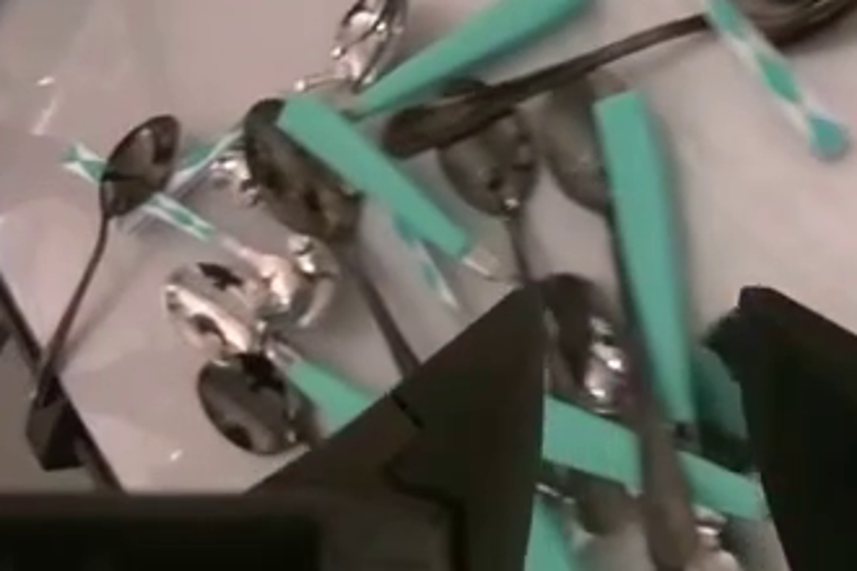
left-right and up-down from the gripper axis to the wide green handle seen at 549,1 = left: 0.013 m and up: 0.006 m
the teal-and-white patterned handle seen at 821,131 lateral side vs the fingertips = right
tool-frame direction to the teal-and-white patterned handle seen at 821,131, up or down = down
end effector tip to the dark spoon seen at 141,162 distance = 0.367 m
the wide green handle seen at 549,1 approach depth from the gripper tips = 0.225 m
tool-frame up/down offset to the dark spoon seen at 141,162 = down: 0.081 m
